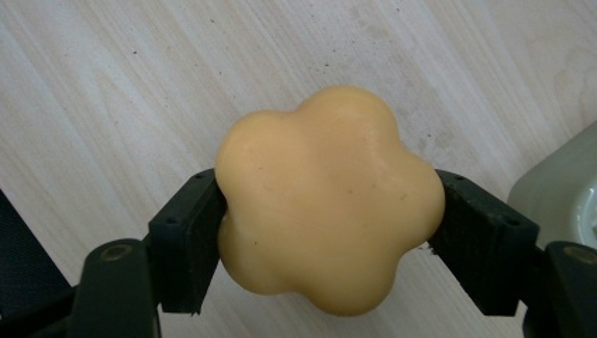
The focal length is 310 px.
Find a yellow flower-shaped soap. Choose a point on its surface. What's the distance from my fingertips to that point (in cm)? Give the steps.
Where the fingertips would meet: at (322, 186), depth ≈ 11.2 cm
Yellow flower-shaped soap: at (334, 195), depth ≈ 7.4 cm
Forward = object depth − fingertip depth = 7.4 − 11.2 = -3.8 cm
Right of the fingertips ≈ 0.0 cm
Down from the fingertips ≈ 0.0 cm
Distance = √(forward² + right² + down²) = √((-3.8)² + 0.0² + 0.0²) = 3.8 cm
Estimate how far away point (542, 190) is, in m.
0.130
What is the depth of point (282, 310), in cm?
14.2
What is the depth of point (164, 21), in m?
0.139
